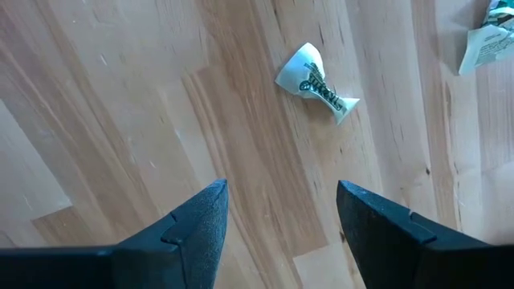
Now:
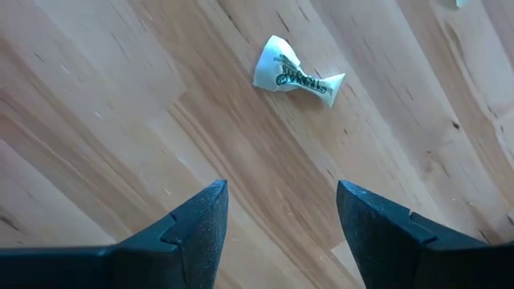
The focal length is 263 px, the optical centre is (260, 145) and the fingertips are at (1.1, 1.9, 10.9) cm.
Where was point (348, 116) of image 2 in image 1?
[347, 137]
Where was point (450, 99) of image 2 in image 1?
[430, 148]
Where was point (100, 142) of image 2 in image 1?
[95, 91]
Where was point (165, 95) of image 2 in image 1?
[184, 64]
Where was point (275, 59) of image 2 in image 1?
[305, 64]
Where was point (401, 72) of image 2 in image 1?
[401, 113]
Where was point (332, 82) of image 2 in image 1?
[349, 103]
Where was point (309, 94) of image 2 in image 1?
[325, 107]
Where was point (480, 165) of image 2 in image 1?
[434, 210]
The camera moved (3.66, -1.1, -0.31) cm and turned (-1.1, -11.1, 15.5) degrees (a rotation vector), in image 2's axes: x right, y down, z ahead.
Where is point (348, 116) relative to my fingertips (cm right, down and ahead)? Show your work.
In image 1: (347, 137)
Lens distortion: small
Without the rotation = (347, 137) rotated by (1.1, 11.1, -15.5) degrees = (401, 99)
Parallax in x = 401 - 348 = 53 px
Pixels from centre = 401 - 260 = 141 px
Depth = (focal length * move right - pixels from centre * move ahead) / parallax = (263 * 3.66 - 141 * (-0.31)) / 53 = (962.58 - (-43.71)) / 53 = 1006.29 / 53 = 19.0 cm
Right of the camera = (x - centre x) * depth / focal length = (348 - 260) * 19.0 / 263 = 6.4 cm
Down from the camera = (y - centre y) * depth / focal length = (116 - 145) * 19.0 / 263 = -2.1 cm
Offset = (right, down, depth) - fingertips = (6.4, -2.1, 19.0) - (1.1, 1.9, 10.9) = (5.3, -4.0, 8.1) cm
Between the fingers? no
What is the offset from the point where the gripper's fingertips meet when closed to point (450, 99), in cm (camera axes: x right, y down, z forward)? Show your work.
In image 1: (430, 148)
Lens distortion: small
Without the rotation = (430, 148) rotated by (1.1, 11.1, -15.5) degrees = (506, 82)
Parallax in x = 506 - 450 = 56 px
Pixels from centre = 506 - 260 = 246 px
Depth = (focal length * move right - pixels from centre * move ahead) / parallax = (263 * 3.66 - 246 * (-0.31)) / 56 = (962.58 - (-76.26)) / 56 = 1038.84 / 56 = 18.6 cm
Right of the camera ≈ 13.6 cm
Down from the camera ≈ -3.4 cm
Offset = (right, down, depth) - fingertips = (13.6, -3.4, 18.6) - (1.1, 1.9, 10.9) = (12.5, -5.3, 7.7) cm
Between the fingers? no
